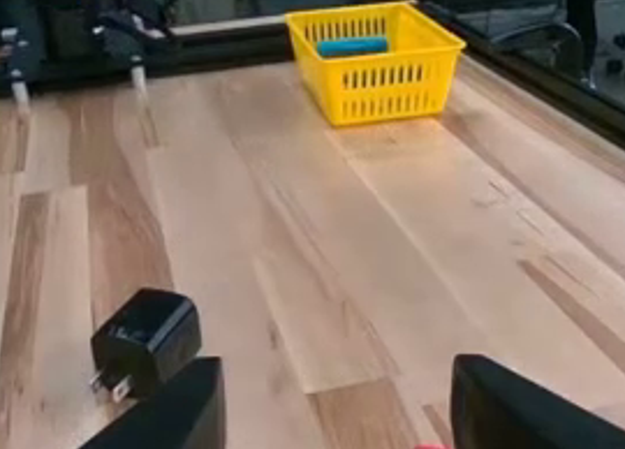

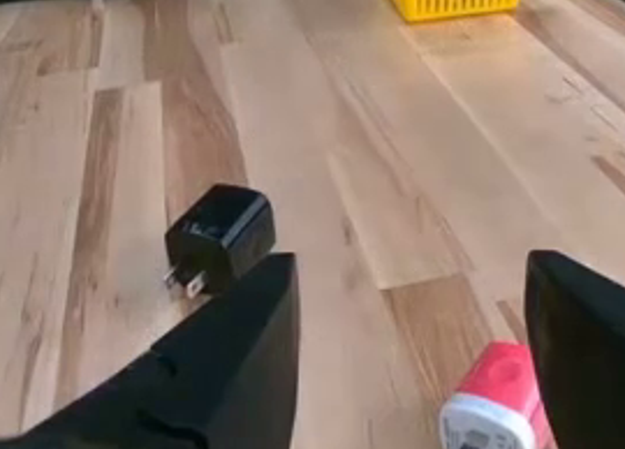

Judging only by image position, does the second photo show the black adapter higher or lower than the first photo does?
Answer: higher
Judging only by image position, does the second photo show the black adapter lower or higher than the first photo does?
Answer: higher
